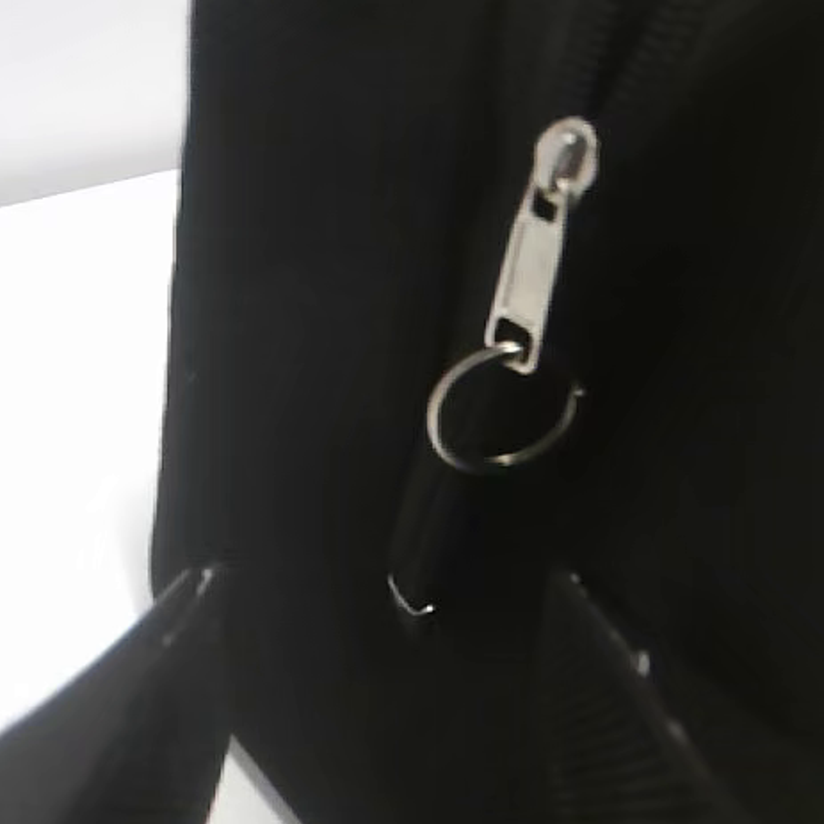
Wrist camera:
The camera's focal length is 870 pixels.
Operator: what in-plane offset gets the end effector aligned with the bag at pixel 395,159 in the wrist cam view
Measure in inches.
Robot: 0.0 inches to the right, 2.5 inches up
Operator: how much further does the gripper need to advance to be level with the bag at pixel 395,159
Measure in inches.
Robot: 0.8 inches
